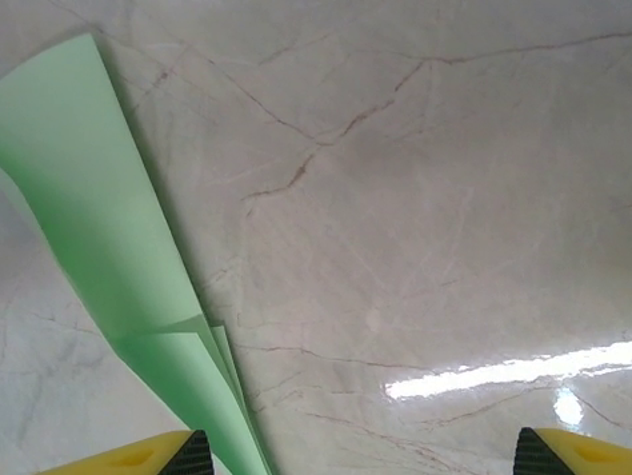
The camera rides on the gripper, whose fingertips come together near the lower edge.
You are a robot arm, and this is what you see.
(1) need to line up on the green paper at (50, 135), how much each way
Give it in centimeters. Leave out the unit. Use signs: + is right and up.
Solution: (-11.4, 2.9)
(2) Compute the distance along the gripper's forward axis from the finger tips to the green paper at (50, 135). Give it in centimeters. Leave out the unit.
Solution: 12.3
